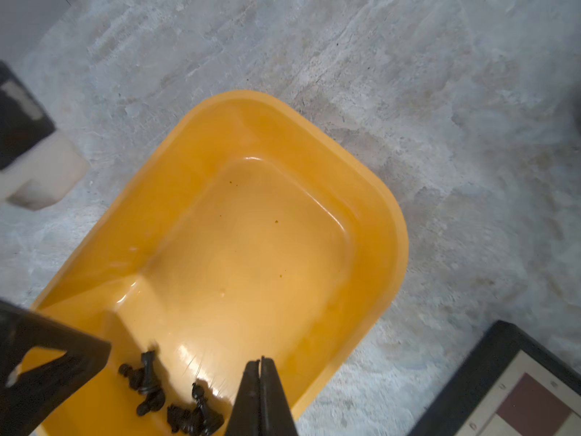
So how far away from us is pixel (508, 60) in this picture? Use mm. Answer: 234 mm
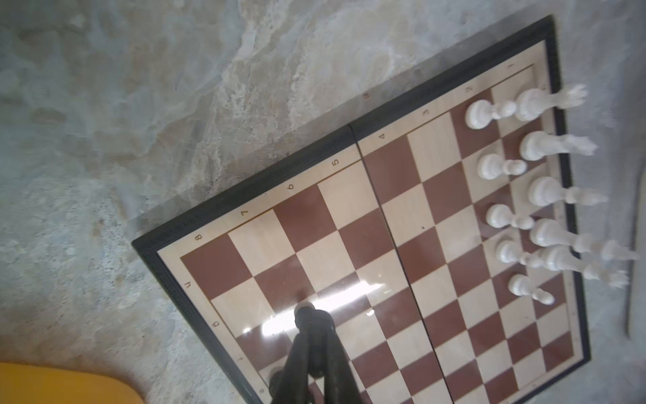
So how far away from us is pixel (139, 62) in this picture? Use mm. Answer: 125 mm
